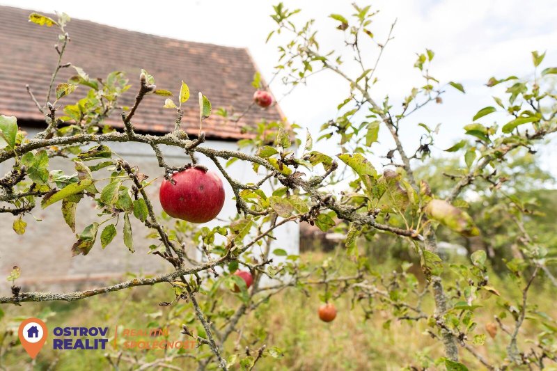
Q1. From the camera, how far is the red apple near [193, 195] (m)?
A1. 0.470 meters

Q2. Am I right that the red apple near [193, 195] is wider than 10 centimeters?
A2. no

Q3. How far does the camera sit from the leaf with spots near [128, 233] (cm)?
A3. 41.9 centimeters

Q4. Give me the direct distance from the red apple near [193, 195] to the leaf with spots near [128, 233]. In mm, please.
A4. 90 millimeters

